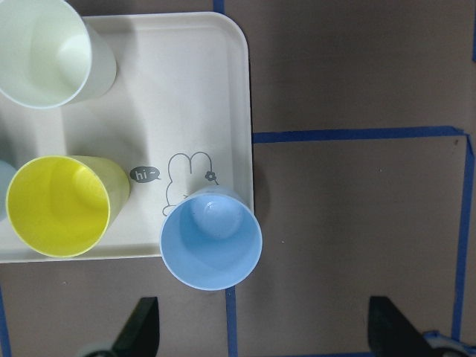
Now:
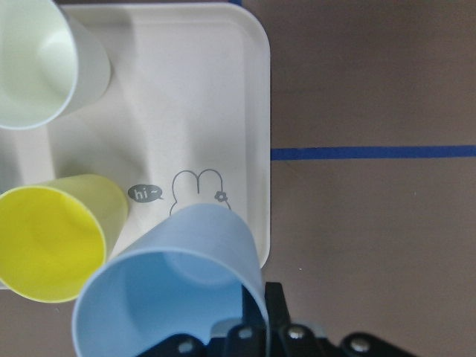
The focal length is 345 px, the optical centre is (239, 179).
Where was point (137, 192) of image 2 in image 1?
[137, 173]
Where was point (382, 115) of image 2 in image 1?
[347, 103]
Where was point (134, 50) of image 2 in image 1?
[135, 51]
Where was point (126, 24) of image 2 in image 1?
[130, 30]
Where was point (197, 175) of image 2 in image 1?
[189, 157]
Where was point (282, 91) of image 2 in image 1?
[261, 84]
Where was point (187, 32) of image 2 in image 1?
[180, 36]
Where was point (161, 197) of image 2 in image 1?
[158, 177]
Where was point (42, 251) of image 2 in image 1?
[56, 218]
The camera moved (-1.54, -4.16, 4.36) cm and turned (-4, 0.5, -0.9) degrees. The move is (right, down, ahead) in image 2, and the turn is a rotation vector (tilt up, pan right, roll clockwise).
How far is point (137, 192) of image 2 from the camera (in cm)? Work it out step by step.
Match in image 1: (137, 173)
Lens distortion: small
With the camera's turn undone = (137, 173) rotated by (4, -0.5, 0.9) degrees = (134, 147)
Shift in y = 147 − 192 = -45 px
Pixels from centre = 147 − 179 = -32 px
Depth = (focal length × move down − pixels from centre × move ahead) ÷ shift = (345 × (-4.16) − (-32) × 4.36) ÷ (-45) = (-1435.2 − (-139.52)) ÷ (-45) = -1295.68 ÷ (-45) = 28.8 cm
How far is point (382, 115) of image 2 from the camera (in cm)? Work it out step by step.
Match in image 1: (347, 103)
Lens distortion: small
With the camera's turn undone = (347, 103) rotated by (4, -0.5, 0.9) degrees = (347, 79)
Shift in y = 79 − 115 = -36 px
Pixels from centre = 79 − 179 = -100 px
Depth = (focal length × move down − pixels from centre × move ahead) ÷ shift = (345 × (-4.16) − (-100) × 4.36) ÷ (-36) = (-1435.2 − (-436)) ÷ (-36) = -999.2 ÷ (-36) = 27.8 cm
